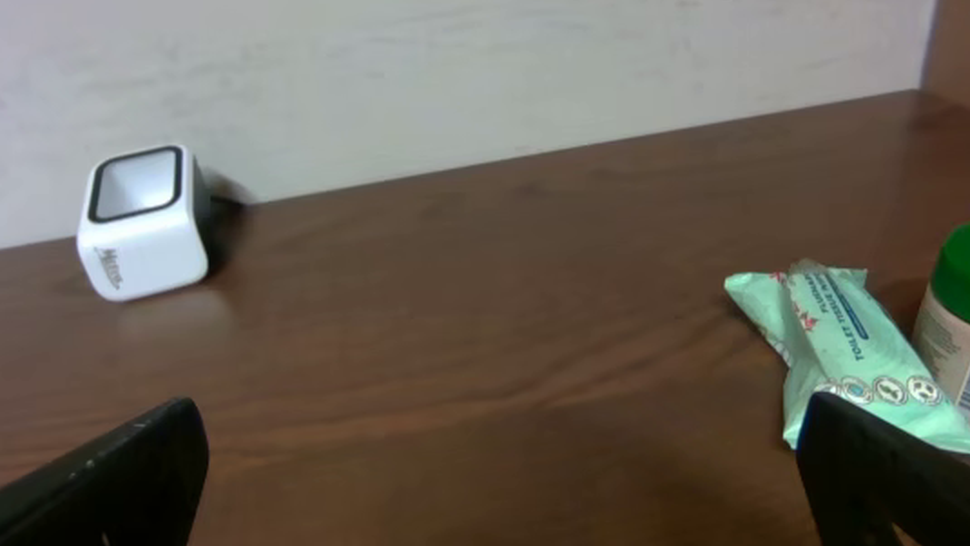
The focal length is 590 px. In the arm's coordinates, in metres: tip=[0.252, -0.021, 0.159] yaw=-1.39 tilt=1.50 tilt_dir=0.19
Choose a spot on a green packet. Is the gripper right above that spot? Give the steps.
Green packet: at (820, 320)
Spot straight below the gripper: below the picture
Offset right in the picture ≈ 0.146 m
Offset up in the picture ≈ 0.176 m
Picture right, in the arm's axes = (cos(yaw), sin(yaw)) = (cos(-1.39), sin(-1.39)) = (0.180, -0.984)
Picture up, in the arm's axes = (-sin(yaw), cos(yaw)) = (0.984, 0.180)
Move = offset right × picture right + offset up × picture up = 0.146 × (0.180, -0.984) + 0.176 × (0.984, 0.180) = (0.199, -0.112) m
New position = tip + move = (0.252, -0.021) + (0.199, -0.112) = (0.451, -0.133) m
Distance to move = √(0.199² + (-0.112)²) = 0.228 m
Lined up (within 0.02 m)? 0.228 ≥ 0.02, so no
